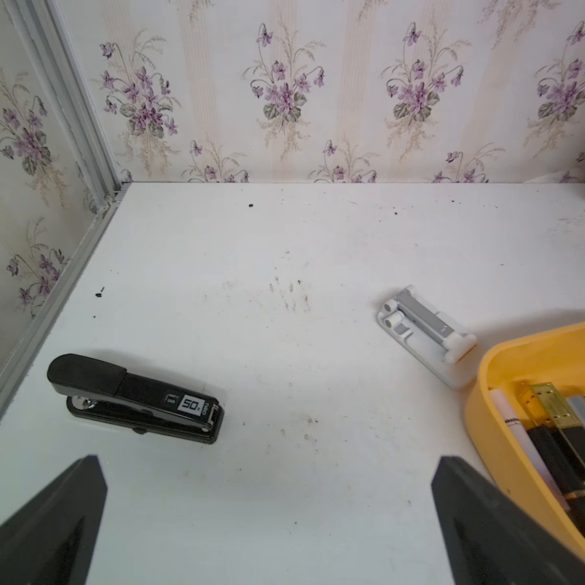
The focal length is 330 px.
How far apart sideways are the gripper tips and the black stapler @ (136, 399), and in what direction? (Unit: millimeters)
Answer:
Left: 119 millimeters
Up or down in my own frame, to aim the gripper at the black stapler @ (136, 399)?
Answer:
Down
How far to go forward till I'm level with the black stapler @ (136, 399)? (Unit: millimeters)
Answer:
Around 142 millimeters
